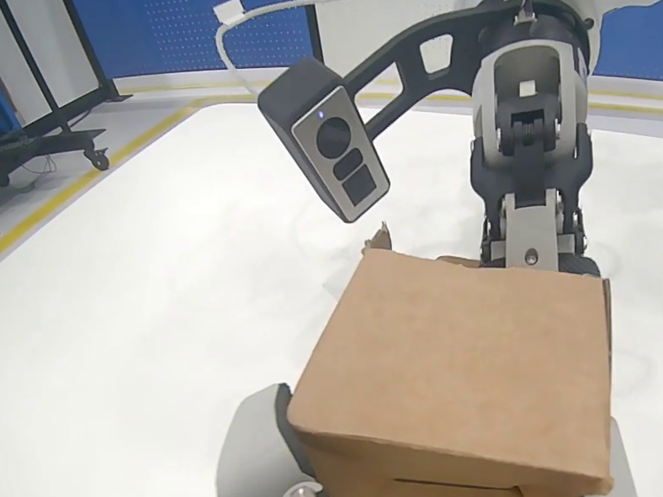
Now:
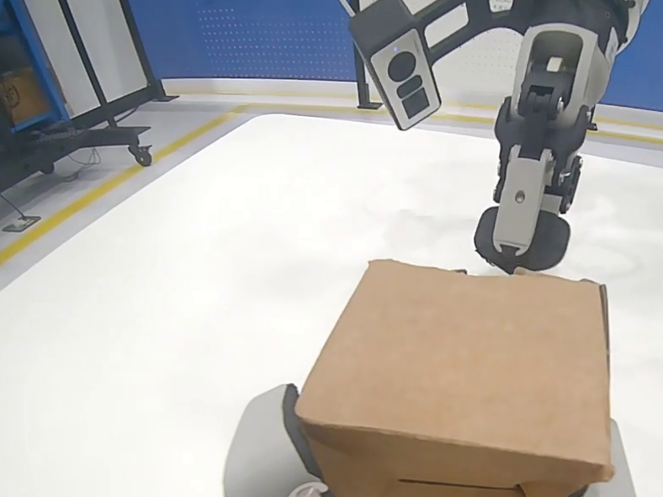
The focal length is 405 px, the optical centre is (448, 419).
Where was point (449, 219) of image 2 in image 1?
[413, 201]
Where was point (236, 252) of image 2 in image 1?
[186, 254]
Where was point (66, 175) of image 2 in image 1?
[22, 186]
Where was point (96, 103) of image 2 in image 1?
[47, 108]
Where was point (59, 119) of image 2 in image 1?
[10, 129]
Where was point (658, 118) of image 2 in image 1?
[626, 84]
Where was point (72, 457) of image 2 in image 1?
[19, 494]
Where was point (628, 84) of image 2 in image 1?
hidden
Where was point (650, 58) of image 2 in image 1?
[615, 23]
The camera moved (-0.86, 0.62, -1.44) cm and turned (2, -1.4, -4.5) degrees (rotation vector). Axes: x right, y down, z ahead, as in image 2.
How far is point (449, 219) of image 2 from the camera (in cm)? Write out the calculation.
Same point in image 1: (413, 201)
Lens distortion: small
Corrected for the turn = (413, 201) rotated by (-2, 1.4, 4.5) degrees = (440, 218)
Parallax in x = 440 − 449 = -9 px, too small to triangulate
Depth by eye ≈ 35.5 cm
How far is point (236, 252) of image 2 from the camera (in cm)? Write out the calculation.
Same point in image 1: (186, 254)
Lens distortion: too large to triangulate
Depth by eye ≈ 30.0 cm
